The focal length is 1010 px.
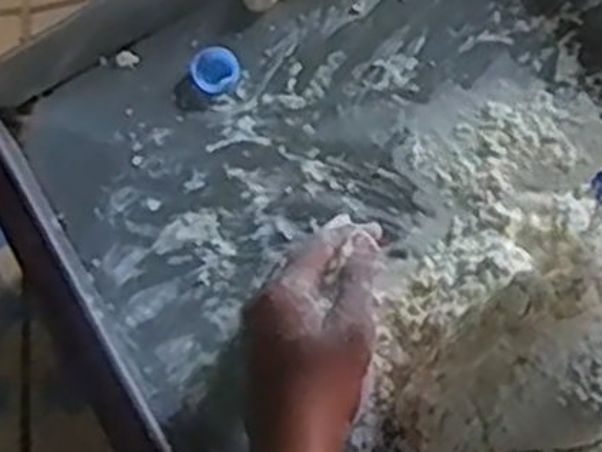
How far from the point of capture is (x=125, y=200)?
0.70 m

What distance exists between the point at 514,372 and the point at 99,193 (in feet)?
1.03

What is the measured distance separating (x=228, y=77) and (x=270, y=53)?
0.04 m

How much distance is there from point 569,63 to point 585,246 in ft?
0.49

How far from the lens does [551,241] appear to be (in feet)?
2.11

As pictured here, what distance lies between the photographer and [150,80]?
2.411 ft

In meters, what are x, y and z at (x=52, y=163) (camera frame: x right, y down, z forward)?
(-0.174, -0.044, 0.722)

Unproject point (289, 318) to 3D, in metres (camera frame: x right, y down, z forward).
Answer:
(-0.006, 0.051, 0.557)

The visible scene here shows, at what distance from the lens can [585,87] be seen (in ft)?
2.27

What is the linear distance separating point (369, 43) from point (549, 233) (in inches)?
7.69

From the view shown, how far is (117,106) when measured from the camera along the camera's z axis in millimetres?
729

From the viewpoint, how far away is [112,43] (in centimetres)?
74.6

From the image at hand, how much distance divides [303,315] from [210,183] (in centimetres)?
17.2

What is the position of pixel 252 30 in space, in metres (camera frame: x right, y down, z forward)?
(-0.035, -0.143, 0.742)

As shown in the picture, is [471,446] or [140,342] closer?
[471,446]

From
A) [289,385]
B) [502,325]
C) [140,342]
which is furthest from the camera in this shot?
[140,342]

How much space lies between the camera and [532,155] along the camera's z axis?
0.68 meters

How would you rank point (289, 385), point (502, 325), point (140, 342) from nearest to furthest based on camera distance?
point (289, 385)
point (502, 325)
point (140, 342)

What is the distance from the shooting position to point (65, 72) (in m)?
0.74

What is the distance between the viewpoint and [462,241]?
657mm

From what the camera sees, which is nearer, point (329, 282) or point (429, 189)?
point (329, 282)

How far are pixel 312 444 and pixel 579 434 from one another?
0.593 ft
